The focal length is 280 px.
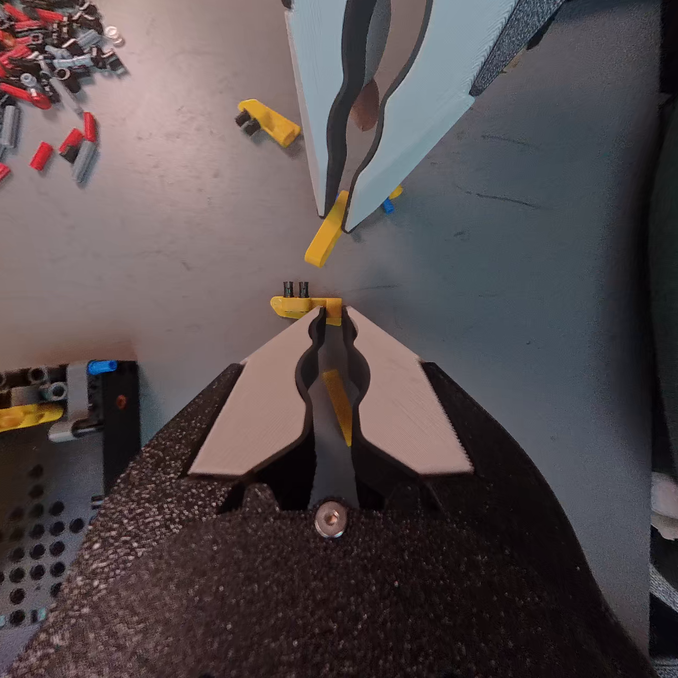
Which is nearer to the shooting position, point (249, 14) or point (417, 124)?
point (417, 124)

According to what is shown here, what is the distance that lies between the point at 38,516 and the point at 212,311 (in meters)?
0.11

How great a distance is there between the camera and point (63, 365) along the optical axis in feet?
0.41

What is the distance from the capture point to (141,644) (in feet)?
0.13

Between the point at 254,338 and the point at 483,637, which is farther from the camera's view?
the point at 254,338

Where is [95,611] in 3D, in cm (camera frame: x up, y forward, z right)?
(-4.1, 4.3, -3.6)

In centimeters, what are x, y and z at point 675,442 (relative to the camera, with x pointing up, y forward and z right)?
(-5.0, 13.7, 16.2)

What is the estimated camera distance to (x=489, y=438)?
7.2 centimetres

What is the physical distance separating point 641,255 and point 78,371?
0.29 metres

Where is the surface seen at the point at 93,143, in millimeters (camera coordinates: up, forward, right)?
(112, 164, -141)

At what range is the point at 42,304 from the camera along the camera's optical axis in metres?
0.15

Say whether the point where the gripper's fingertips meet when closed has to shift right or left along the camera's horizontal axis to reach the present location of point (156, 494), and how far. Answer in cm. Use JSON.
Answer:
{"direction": "left", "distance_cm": 3.8}

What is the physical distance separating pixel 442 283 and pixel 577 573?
0.440 ft

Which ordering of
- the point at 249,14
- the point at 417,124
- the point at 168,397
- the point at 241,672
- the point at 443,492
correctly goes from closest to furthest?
the point at 241,672 < the point at 443,492 < the point at 417,124 < the point at 168,397 < the point at 249,14

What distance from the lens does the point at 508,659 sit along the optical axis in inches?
1.49

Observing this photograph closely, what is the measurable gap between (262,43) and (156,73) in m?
0.07

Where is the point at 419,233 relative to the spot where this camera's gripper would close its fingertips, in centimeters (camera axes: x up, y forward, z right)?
(4.6, 1.1, 4.6)

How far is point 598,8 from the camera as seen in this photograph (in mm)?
180

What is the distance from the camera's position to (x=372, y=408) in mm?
80

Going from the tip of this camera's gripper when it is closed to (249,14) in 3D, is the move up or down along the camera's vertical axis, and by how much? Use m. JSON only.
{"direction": "up", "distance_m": 0.185}

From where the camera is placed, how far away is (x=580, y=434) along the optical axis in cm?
15.4

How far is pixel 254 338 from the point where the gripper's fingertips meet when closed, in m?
0.05

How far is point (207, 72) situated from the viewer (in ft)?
0.56

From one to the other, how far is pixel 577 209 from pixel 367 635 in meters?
0.22

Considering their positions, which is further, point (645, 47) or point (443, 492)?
point (645, 47)

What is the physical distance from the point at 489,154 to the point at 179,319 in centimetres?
20.3

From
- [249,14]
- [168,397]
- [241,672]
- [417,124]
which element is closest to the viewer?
[241,672]
